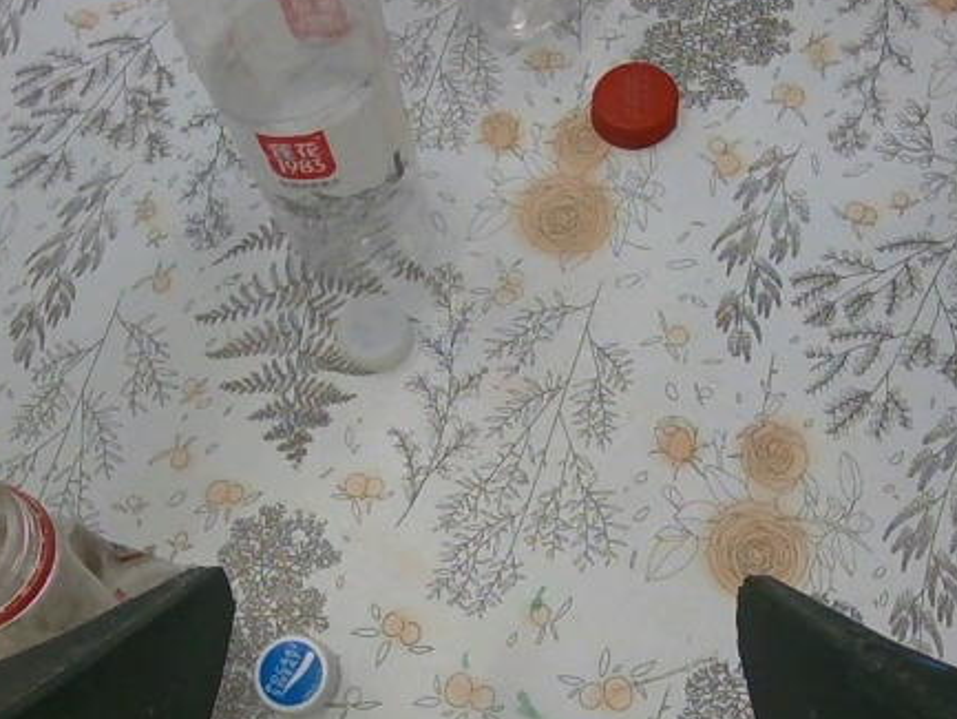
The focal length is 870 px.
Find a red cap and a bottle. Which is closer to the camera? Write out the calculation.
Red cap: pixel (635, 94), depth ≈ 39.4 cm
Bottle: pixel (281, 32), depth ≈ 26.3 cm
Compare the depths: 26.3 < 39.4
Answer: bottle
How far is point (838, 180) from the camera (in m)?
0.385
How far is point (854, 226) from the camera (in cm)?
37.8
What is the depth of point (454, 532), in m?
0.355
